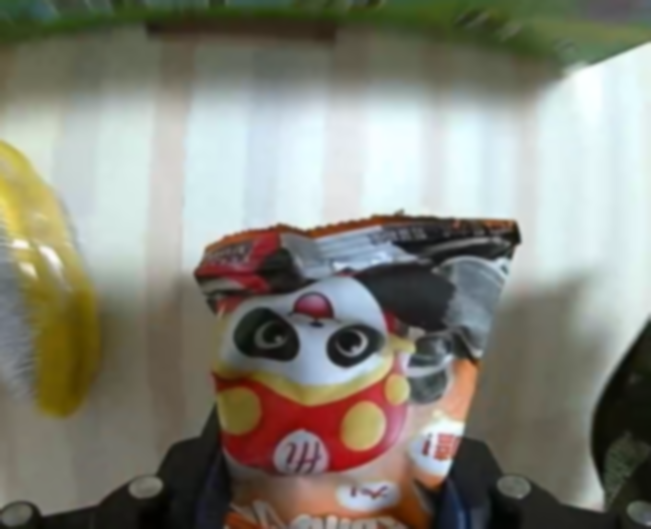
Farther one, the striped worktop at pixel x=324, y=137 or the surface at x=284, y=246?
Looks like the striped worktop at pixel x=324, y=137.
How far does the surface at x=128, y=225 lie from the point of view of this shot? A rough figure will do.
That's 5 inches.
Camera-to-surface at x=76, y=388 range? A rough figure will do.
5 inches, roughly.
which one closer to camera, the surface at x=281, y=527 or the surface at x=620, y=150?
The closer one is the surface at x=281, y=527.
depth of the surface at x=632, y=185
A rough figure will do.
Roughly 6 inches.
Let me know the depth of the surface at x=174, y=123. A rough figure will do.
Somewhere near 5 inches.
